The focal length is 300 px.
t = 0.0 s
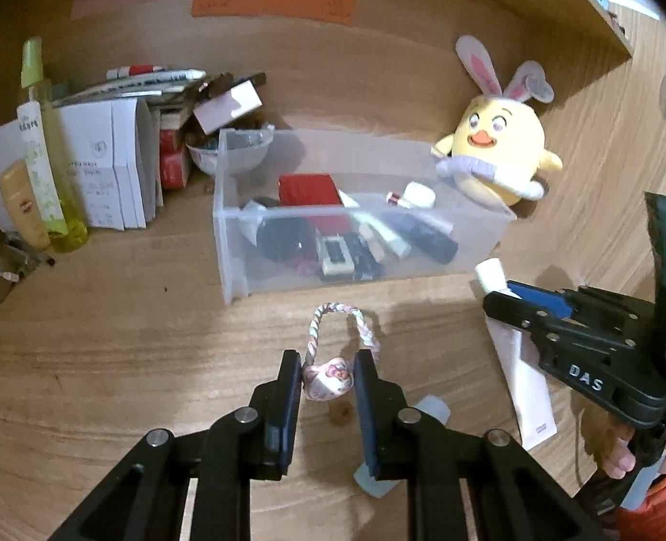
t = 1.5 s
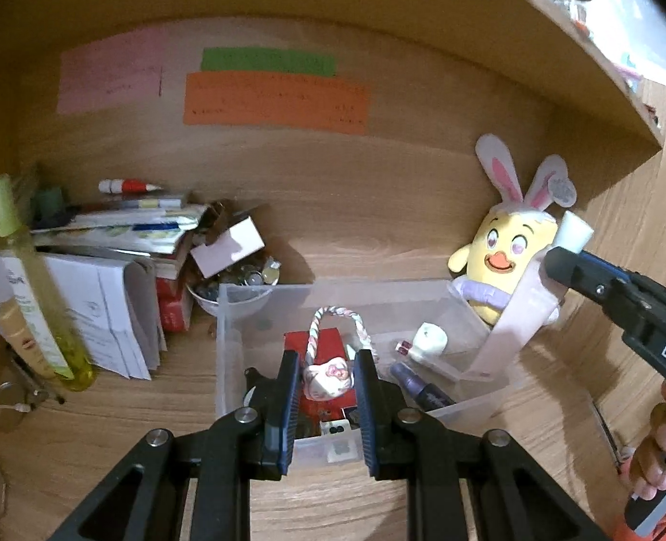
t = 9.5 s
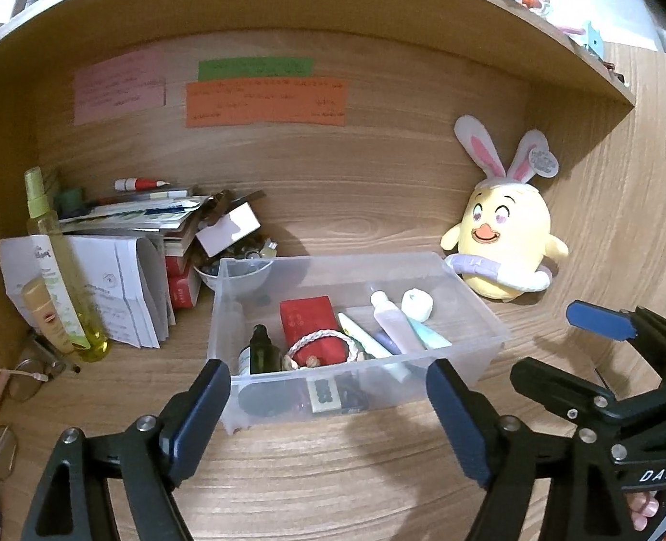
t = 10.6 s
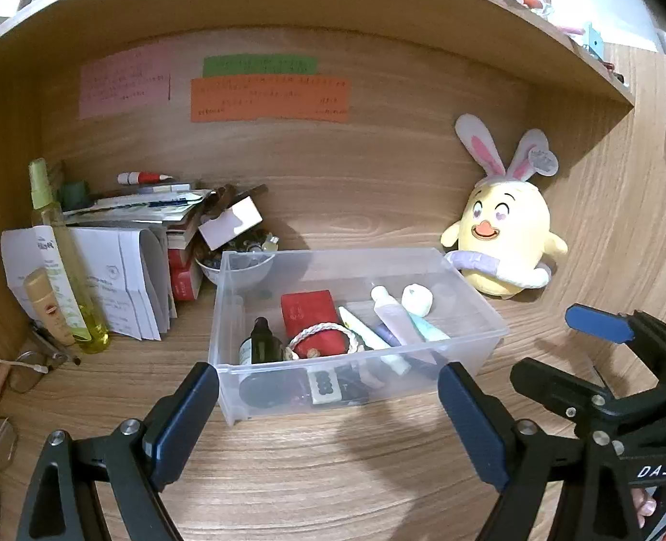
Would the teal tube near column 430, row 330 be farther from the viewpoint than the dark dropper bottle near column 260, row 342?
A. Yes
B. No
A
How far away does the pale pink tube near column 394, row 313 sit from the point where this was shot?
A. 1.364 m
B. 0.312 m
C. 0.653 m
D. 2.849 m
B
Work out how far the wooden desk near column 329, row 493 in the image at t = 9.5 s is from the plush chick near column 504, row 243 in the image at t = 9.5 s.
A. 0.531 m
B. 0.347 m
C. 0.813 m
B
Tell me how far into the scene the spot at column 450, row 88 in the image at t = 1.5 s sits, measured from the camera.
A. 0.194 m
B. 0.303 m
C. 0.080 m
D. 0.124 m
B
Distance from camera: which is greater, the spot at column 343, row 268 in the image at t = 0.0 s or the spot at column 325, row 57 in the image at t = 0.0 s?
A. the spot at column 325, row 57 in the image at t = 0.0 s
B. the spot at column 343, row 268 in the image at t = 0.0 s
A
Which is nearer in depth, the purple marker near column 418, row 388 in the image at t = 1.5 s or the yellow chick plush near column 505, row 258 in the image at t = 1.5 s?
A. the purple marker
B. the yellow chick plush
A
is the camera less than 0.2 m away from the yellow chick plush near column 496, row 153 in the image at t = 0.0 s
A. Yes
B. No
B
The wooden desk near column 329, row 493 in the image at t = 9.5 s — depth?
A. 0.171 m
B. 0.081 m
A
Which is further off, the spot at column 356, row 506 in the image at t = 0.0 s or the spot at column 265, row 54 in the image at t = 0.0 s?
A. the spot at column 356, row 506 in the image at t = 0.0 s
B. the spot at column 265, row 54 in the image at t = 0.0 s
B
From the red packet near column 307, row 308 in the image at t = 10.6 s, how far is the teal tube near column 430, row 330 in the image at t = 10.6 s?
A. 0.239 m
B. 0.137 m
B
